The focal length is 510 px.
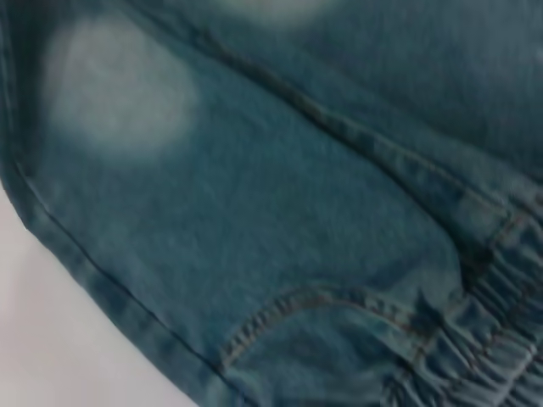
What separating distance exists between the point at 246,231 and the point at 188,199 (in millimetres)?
45

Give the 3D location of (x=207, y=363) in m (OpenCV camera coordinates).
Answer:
(-0.038, 0.086, 0.279)

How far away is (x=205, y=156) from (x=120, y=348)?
0.409ft

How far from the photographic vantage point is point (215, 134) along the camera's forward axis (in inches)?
12.75

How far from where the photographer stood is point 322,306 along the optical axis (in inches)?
10.66

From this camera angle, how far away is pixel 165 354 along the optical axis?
28.6 centimetres

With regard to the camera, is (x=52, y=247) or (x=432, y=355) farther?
(x=52, y=247)

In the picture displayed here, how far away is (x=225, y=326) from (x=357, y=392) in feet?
0.253

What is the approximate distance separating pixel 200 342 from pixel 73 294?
9.7 cm

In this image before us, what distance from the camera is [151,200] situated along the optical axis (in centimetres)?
32.2

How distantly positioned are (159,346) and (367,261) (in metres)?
0.125

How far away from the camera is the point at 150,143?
33.1 cm

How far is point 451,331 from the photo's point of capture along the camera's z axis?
9.65 inches

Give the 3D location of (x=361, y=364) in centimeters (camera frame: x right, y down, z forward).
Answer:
(4.2, 8.0, 25.7)

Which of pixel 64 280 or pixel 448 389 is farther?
pixel 64 280

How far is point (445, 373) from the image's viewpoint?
9.46 inches

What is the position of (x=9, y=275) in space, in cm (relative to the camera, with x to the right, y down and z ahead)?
(-17.7, 4.7, 34.4)

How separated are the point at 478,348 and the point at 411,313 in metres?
0.033

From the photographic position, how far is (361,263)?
0.269 metres

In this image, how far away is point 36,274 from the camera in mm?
338
